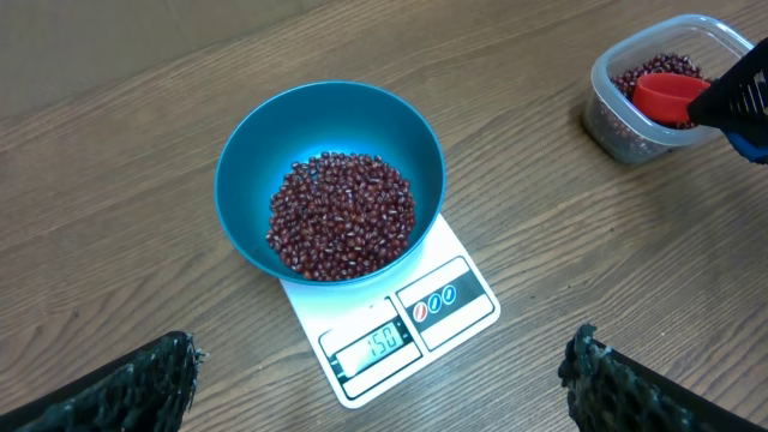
the white scale seen at (385,323) forward separation from the jaw tips along the gripper's pointing direction (mm) ... 179
the bowl seen at (331,115) lateral offset from the fingertips (mm; use signs: + is right) ... -47
the red scoop seen at (665,90) L/R of the fingertips ... right
